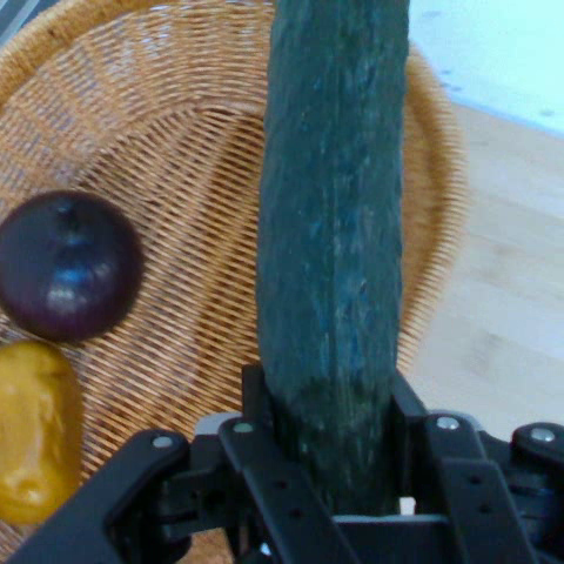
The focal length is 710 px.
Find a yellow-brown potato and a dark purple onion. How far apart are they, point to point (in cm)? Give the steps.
Yellow-brown potato: pixel (21, 411), depth ≈ 34.9 cm
Dark purple onion: pixel (66, 259), depth ≈ 34.6 cm
Offset across the image ≈ 7.8 cm
Depth offset = 34.9 − 34.6 = 0.3 cm
Straight-line distance = √(offset across the image² + depth offset²) = √(7.8² + 0.3²) = 7.8 cm
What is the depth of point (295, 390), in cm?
15.0
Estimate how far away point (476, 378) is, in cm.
37.1
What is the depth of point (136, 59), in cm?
41.9
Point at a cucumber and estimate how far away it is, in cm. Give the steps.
Location: (330, 232)
Opposite edges: (257, 254), (400, 257)
Size in pixels = √((400 − 257)² + (257 − 254)²) = 143 px
Real size ≈ 3.1 cm
Distance = focal length × real size / size in pixels = 710 × 3.1 / 143 = 15.4 cm
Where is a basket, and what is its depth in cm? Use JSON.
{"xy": [126, 100], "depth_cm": 43.0}
